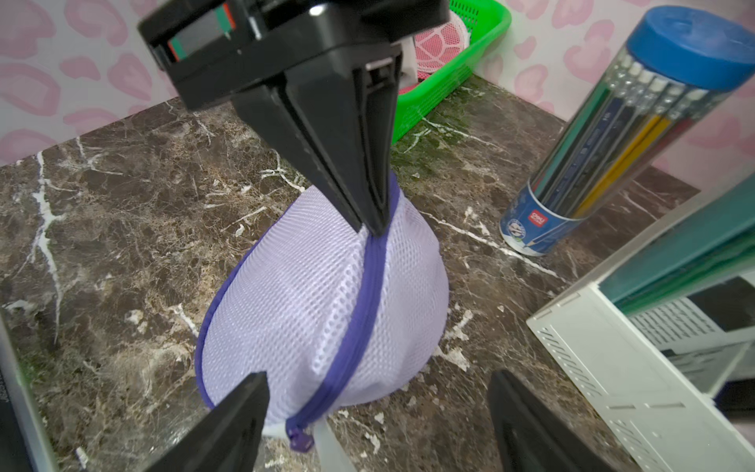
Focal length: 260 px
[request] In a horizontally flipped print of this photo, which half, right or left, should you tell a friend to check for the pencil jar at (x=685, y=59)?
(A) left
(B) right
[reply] A
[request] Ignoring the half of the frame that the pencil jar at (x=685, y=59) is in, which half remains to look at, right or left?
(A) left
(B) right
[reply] A
